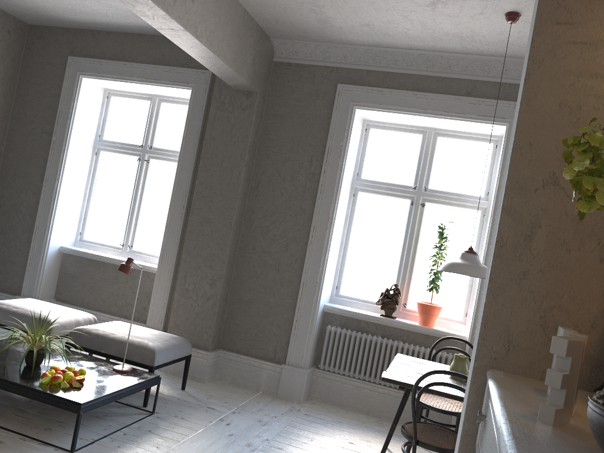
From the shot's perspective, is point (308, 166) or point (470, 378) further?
point (308, 166)

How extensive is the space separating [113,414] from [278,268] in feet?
6.15

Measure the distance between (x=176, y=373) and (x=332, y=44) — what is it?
11.1ft

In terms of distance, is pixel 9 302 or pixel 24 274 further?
pixel 24 274

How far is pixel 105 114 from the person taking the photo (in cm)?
605

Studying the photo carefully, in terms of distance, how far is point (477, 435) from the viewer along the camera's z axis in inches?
48.4

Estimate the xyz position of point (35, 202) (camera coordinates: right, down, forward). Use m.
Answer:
(-3.18, -0.26, 5.74)

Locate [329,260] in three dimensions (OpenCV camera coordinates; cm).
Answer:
(5, 32, 488)

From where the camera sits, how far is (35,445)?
3102 mm

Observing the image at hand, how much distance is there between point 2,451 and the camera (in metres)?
2.96

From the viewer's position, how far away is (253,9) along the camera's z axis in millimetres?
4386

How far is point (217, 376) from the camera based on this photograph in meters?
5.01

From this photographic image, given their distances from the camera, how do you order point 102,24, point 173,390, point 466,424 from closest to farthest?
point 466,424
point 173,390
point 102,24

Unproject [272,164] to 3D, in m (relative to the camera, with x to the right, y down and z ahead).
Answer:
(-0.50, -0.60, 5.05)

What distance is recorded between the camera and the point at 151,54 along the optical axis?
5.49 meters

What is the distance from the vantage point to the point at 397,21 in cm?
410

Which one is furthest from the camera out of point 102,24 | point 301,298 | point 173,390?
point 102,24

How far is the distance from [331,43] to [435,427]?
3.36 meters

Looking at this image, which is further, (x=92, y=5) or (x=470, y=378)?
(x=92, y=5)

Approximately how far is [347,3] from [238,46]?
1009mm

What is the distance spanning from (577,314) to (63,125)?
5.79 meters

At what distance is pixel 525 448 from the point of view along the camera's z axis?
2.31ft

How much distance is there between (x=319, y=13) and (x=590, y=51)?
3.34m
